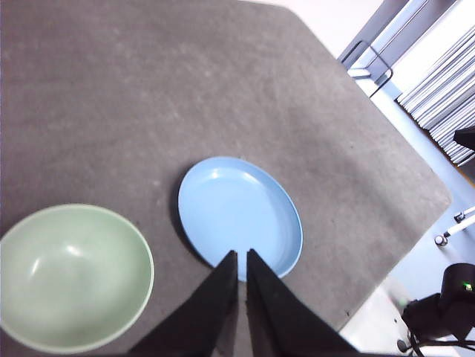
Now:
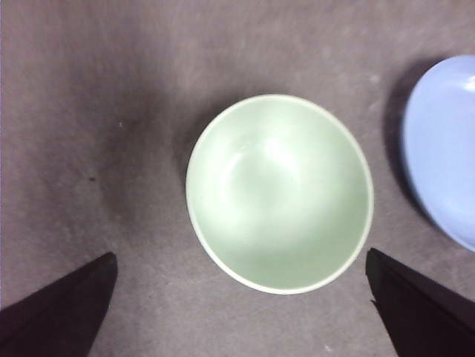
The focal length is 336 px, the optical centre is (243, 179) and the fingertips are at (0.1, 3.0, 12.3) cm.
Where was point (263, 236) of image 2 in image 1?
[78, 317]
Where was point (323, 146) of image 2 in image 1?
[114, 236]
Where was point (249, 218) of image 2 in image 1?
[62, 308]
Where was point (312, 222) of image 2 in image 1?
[117, 294]
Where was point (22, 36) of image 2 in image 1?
out of view
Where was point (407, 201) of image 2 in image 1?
[199, 262]
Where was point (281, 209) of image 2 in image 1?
[90, 292]
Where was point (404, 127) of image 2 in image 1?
[179, 212]
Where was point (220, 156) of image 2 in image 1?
[20, 265]
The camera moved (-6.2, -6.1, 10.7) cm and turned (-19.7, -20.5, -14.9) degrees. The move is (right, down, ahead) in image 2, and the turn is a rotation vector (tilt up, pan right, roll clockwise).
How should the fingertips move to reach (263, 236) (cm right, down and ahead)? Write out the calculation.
Same point in image 1: (78, 317)
Lens distortion: small
With the camera's turn undone = (78, 317) rotated by (19.7, 20.5, 14.9) degrees = (204, 163)
Parallax in y = 163 − 236 = -73 px
Pixels from centre = 163 − 179 = -16 px
Depth = (focal length × move down − pixels from centre × move ahead) ÷ parallax = (336 × (-6.1) − (-16) × 10.7) ÷ (-73) = (-2049.6 − (-171.2)) ÷ (-73) = -1878.4 ÷ (-73) = 25.7 cm
Right of the camera = (x − centre x) × depth ÷ focal length = (263 − 243) × 25.7 ÷ 336 = 1.5 cm
Down from the camera = (y − centre y) × depth ÷ focal length = (236 − 179) × 25.7 ÷ 336 = 4.4 cm
From the fingertips = (right, down, depth) − fingertips = (1.5, 4.4, 25.7) − (0.1, 3.0, 12.3) = (1.4, 1.4, 13.4) cm
Between the fingers? no
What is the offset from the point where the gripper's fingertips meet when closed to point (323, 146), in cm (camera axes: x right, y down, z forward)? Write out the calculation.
Same point in image 1: (114, 236)
Lens distortion: small
With the camera's turn undone = (114, 236) rotated by (19.7, 20.5, 14.9) degrees = (244, 101)
Parallax in x = 244 − 323 = -79 px
Pixels from centre = 244 − 243 = 1 px
Depth = (focal length × move right − pixels from centre × move ahead) ÷ parallax = (336 × (-6.2) − 1 × 10.7) ÷ (-79) = (-2083.2 − 10.7) ÷ (-79) = -2093.9 ÷ (-79) = 26.5 cm
Right of the camera = (x − centre x) × depth ÷ focal length = (323 − 243) × 26.5 ÷ 336 = 6.3 cm
Down from the camera = (y − centre y) × depth ÷ focal length = (146 − 179) × 26.5 ÷ 336 = -2.6 cm
From the fingertips = (right, down, depth) − fingertips = (6.3, -2.6, 26.5) − (0.1, 3.0, 12.3) = (6.2, -5.6, 14.2) cm
Between the fingers? no
